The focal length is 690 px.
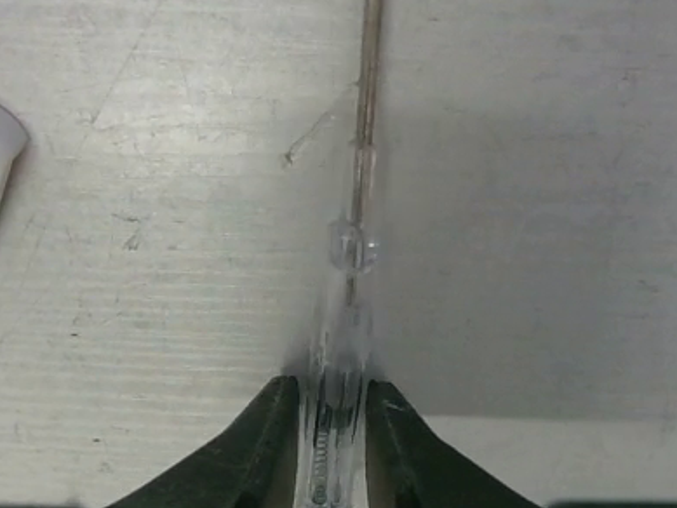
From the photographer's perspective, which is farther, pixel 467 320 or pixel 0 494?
pixel 0 494

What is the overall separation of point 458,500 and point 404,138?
63 millimetres

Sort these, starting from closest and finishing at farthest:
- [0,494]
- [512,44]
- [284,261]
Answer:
[512,44], [284,261], [0,494]

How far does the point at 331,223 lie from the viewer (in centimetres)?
12.9

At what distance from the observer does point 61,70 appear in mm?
118

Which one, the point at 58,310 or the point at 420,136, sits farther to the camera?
the point at 58,310

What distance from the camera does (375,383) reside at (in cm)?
13.9

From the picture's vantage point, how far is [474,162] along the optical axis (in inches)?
4.75

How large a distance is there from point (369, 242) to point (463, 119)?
0.03 m

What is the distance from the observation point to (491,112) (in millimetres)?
116

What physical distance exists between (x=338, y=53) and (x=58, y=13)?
4.6 cm

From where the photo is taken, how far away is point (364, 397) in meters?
0.15

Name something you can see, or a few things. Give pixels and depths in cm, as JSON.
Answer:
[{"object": "translucent strip", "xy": [343, 301], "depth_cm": 13.7}]

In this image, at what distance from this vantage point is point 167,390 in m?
0.15

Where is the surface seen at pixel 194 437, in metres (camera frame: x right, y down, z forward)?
(-0.034, 0.043, 0.159)

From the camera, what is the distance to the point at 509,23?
109mm

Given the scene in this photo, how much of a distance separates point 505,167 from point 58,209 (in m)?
0.08

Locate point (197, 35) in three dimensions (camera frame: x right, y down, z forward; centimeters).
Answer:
(-2.3, -3.5, 11.4)
